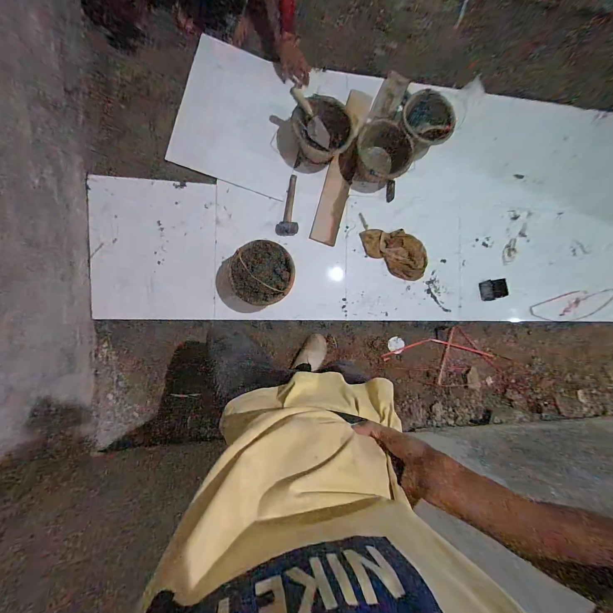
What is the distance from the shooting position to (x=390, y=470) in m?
0.418

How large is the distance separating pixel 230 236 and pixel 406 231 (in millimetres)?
835

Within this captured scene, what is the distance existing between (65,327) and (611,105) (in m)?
2.774

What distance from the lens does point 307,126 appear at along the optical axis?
1.219 meters

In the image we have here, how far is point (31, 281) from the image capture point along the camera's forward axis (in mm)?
841

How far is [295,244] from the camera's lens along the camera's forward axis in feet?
4.260

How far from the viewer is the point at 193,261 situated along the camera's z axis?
121.9 cm

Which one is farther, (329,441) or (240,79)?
(240,79)

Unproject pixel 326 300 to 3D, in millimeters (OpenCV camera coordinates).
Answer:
(92, -30, 1319)

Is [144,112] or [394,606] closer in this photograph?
[394,606]

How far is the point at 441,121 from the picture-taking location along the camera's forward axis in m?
1.247

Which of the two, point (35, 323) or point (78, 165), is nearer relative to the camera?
point (35, 323)

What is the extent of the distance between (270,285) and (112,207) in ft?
2.352

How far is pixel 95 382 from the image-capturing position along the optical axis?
3.686 ft

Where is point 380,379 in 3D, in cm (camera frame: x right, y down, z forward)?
(14.7, 14.5, 56.2)

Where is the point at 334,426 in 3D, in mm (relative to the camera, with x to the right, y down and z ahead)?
(43, 186, 438)

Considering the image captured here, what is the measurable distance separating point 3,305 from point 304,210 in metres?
1.050

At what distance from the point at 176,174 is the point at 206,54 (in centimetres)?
52.0

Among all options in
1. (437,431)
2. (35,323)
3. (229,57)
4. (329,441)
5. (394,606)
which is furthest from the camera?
(437,431)

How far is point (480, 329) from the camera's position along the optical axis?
1378 mm

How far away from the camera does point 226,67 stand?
3.956ft

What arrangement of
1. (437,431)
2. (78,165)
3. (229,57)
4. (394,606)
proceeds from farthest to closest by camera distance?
(437,431), (229,57), (78,165), (394,606)

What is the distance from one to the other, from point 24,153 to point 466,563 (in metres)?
1.327
